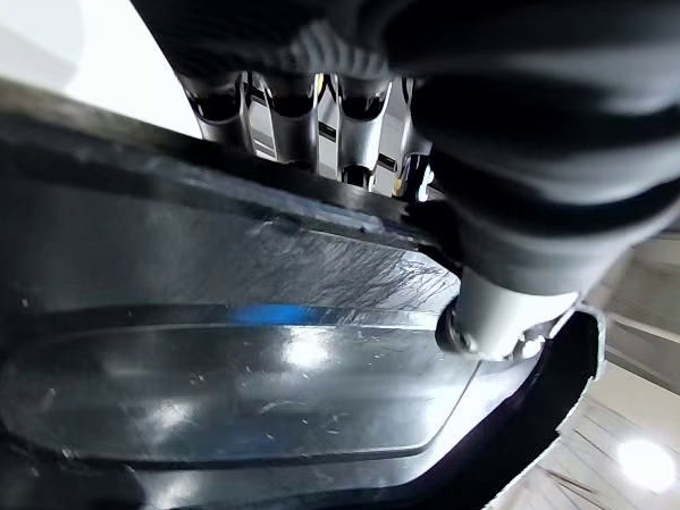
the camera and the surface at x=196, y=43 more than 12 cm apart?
No.

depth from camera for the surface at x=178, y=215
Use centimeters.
9.0

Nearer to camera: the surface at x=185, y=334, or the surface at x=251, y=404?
surface at x=185, y=334

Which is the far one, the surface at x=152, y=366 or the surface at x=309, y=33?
surface at x=152, y=366

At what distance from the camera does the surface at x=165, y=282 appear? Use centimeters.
10.4

